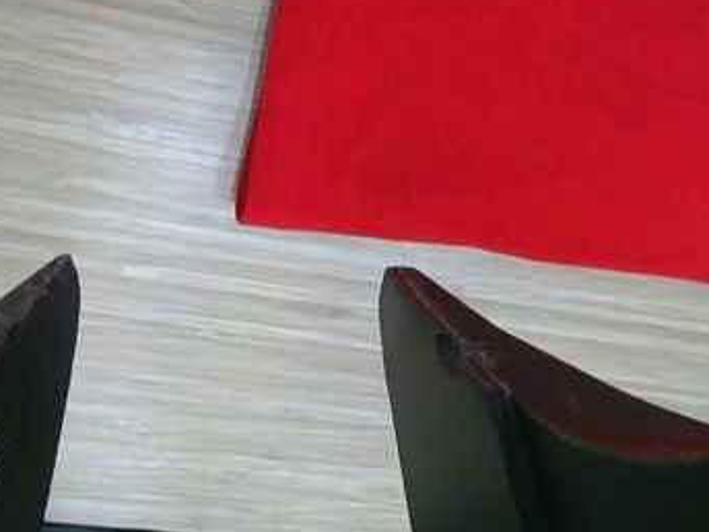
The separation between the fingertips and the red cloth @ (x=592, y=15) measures 7.0 inches.
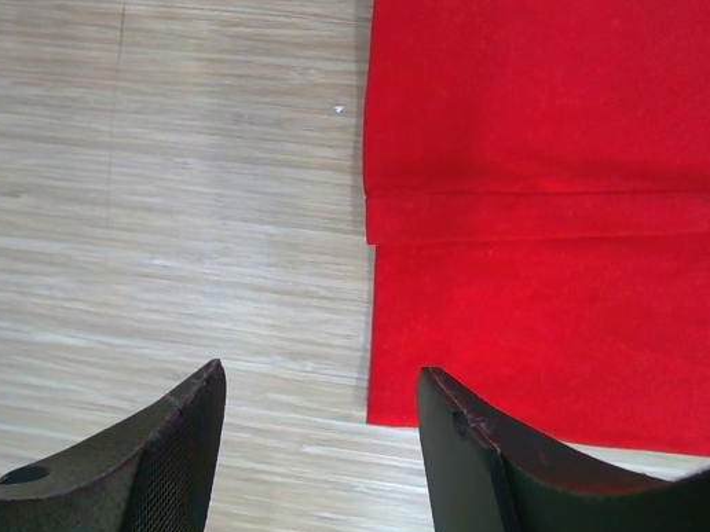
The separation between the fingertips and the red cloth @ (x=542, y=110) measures 6.3 inches.
